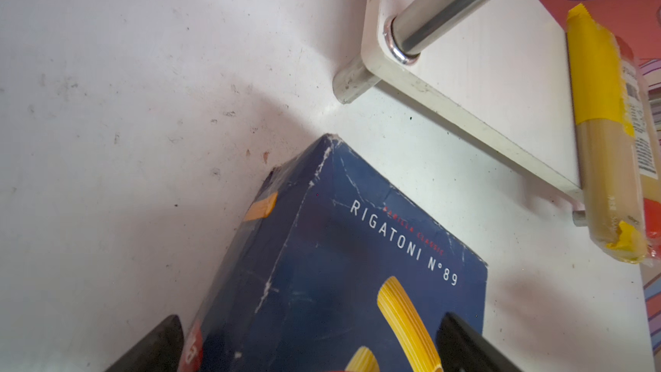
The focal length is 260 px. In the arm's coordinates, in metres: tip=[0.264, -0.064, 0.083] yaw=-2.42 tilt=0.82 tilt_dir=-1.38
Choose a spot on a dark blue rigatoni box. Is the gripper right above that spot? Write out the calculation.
Dark blue rigatoni box: pixel (309, 341)
Where the gripper would land: (298, 327)
Gap right in the image: about 0.006 m
Gap up in the image: about -0.005 m
Image right, in the arm's axes = (cos(yaw), sin(yaw)) = (cos(-2.42), sin(-2.42)) = (-0.751, -0.661)
Image up, in the arm's axes = (-sin(yaw), cos(yaw)) = (0.661, -0.751)
Move = gap right * image right + gap up * image up = 0.006 * (-0.751, -0.661) + (-0.005) * (0.661, -0.751) = (-0.008, 0.000) m
Goal = tip + move = (0.264, -0.064) + (-0.008, 0.000) = (0.256, -0.064) m
Length of the move = sqrt((-0.008)^2 + 0.000^2) = 0.008 m
Lined up (within 0.02 m)? 0.008 < 0.02, so yes
